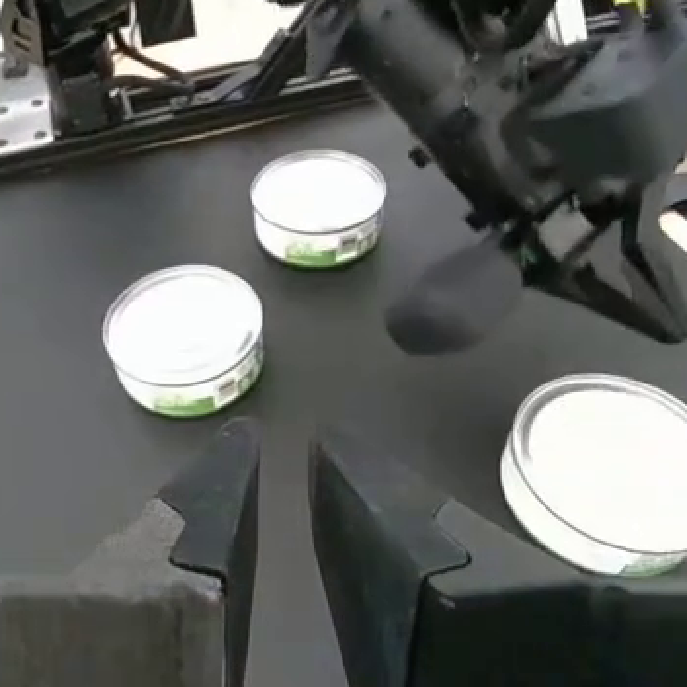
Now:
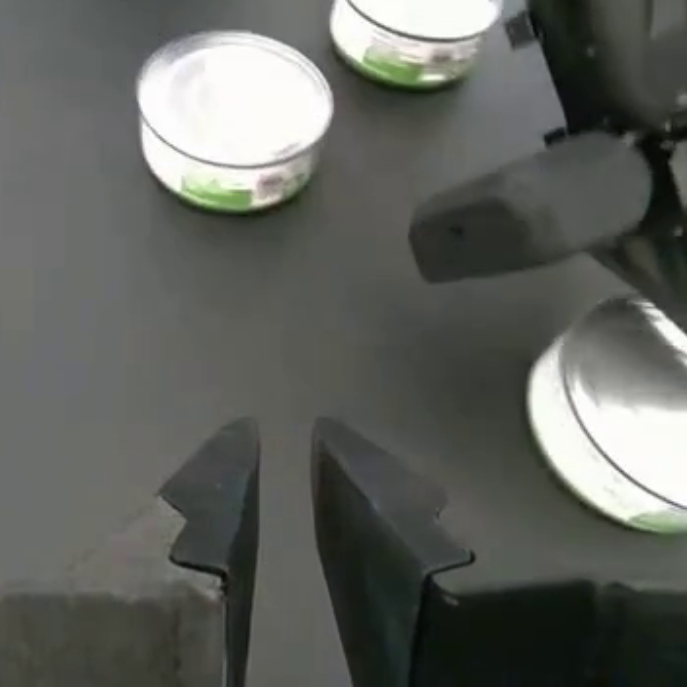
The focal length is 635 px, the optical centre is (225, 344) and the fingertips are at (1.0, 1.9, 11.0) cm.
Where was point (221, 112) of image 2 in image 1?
[173, 340]
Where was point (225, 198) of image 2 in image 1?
[192, 407]
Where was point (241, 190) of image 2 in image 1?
[203, 398]
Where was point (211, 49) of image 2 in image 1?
[152, 289]
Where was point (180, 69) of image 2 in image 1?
[132, 313]
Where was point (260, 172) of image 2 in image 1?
[215, 382]
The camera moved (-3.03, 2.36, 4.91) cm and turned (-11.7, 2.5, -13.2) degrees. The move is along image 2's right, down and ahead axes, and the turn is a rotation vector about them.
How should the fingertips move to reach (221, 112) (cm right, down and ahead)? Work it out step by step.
Same point in image 1: (173, 340)
Lens distortion: small
With the camera's turn undone = (173, 340) rotated by (11.7, -2.5, 13.2) degrees = (161, 194)
Parallax in y = 194 - 112 = 82 px
Pixels from centre = 194 - 344 = -150 px
Depth = (focal length * move down - pixels from centre * move ahead) / parallax = (635 * 2.36 - (-150) * 4.91) / 82 = (1498.6 - (-736.5)) / 82 = 2235.1 / 82 = 27.3 cm
Right of the camera = (x - centre x) * depth / focal length = (221 - 225) * 27.3 / 635 = -0.2 cm
Down from the camera = (y - centre y) * depth / focal length = (112 - 344) * 27.3 / 635 = -10.0 cm
From the fingertips = (right, down, depth) - fingertips = (-0.2, -10.0, 27.3) - (1.0, 1.9, 11.0) = (-1.2, -11.9, 16.3) cm
Between the fingers? no
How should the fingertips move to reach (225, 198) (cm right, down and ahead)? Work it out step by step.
Same point in image 1: (192, 407)
Lens distortion: small
With the camera's turn undone = (192, 407) rotated by (11.7, -2.5, 13.2) degrees = (166, 266)
Parallax in y = 266 - 198 = 68 px
Pixels from centre = 266 - 344 = -78 px
Depth = (focal length * move down - pixels from centre * move ahead) / parallax = (635 * 2.36 - (-78) * 4.91) / 68 = (1498.6 - (-382.98)) / 68 = 1881.58 / 68 = 27.7 cm
Right of the camera = (x - centre x) * depth / focal length = (225 - 225) * 27.7 / 635 = 0.0 cm
Down from the camera = (y - centre y) * depth / focal length = (198 - 344) * 27.7 / 635 = -6.4 cm
From the fingertips = (right, down, depth) - fingertips = (0.0, -6.4, 27.7) - (1.0, 1.9, 11.0) = (-1.0, -8.3, 16.7) cm
Between the fingers? no
